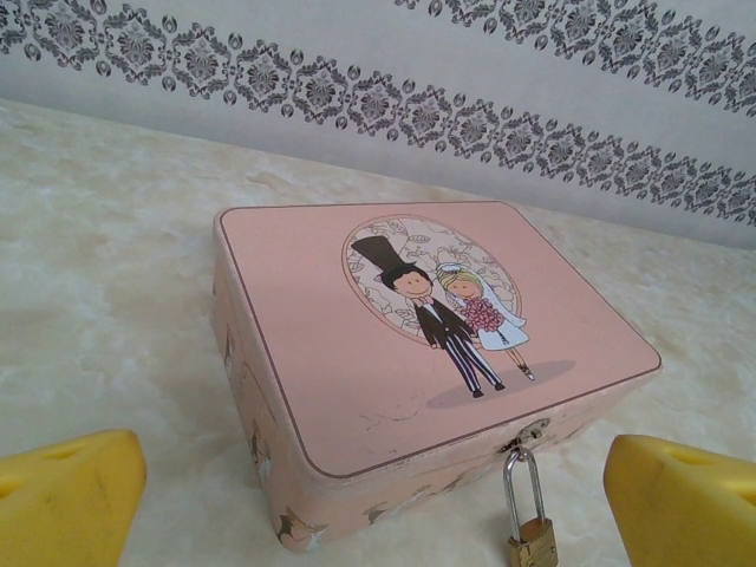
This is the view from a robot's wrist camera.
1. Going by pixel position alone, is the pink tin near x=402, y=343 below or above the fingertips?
Above
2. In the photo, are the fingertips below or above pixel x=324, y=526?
Above
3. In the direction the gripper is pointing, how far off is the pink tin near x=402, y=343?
Approx. 13.4cm
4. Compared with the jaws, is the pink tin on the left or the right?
Right
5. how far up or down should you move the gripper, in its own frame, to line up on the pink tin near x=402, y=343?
5.9cm down
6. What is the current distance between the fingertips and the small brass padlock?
Approx. 20.4cm
